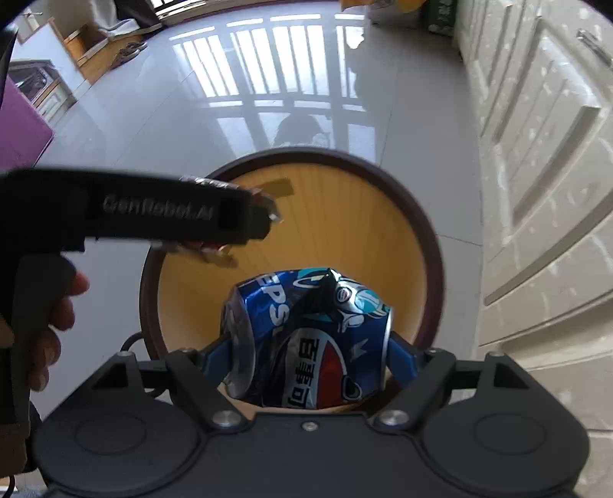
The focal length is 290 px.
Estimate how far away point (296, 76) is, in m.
0.752
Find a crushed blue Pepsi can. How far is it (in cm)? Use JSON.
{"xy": [309, 332], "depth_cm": 12.3}
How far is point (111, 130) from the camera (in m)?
0.814
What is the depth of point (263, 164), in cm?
25.9
